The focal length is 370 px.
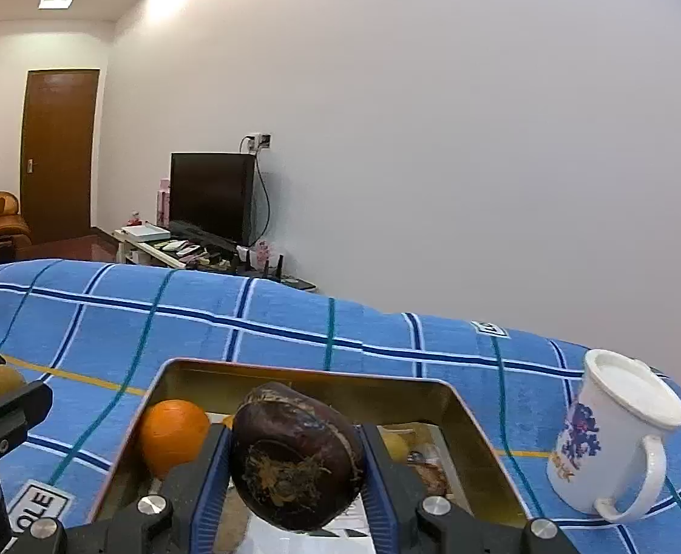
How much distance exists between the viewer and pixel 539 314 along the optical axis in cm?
106.0

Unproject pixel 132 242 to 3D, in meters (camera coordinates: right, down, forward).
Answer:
(-1.260, -0.251, 2.030)

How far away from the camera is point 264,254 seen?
5.395 feet

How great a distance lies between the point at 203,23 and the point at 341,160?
5.422ft

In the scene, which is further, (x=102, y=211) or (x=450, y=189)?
(x=102, y=211)

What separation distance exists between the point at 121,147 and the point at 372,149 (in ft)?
9.37

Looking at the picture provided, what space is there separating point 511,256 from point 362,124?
75.5cm

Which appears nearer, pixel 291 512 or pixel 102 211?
pixel 291 512

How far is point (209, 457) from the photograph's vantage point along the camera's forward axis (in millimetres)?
87

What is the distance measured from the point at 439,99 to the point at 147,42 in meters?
2.87

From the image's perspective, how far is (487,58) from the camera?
3.439 feet

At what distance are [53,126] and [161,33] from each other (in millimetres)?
1849

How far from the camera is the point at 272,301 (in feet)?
1.04

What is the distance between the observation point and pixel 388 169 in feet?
4.47

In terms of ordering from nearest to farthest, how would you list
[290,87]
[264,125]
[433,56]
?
1. [433,56]
2. [290,87]
3. [264,125]

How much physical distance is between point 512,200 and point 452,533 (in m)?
1.19

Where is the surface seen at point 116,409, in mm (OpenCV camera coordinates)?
(-160, 91, 219)

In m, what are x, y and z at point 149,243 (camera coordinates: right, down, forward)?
(-1.105, -0.230, 1.983)

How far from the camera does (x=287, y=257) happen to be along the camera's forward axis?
1.74 meters

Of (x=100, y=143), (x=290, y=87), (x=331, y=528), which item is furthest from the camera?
(x=100, y=143)

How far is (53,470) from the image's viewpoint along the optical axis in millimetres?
148

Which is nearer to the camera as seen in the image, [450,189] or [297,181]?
[450,189]

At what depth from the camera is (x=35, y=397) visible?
10.2 cm
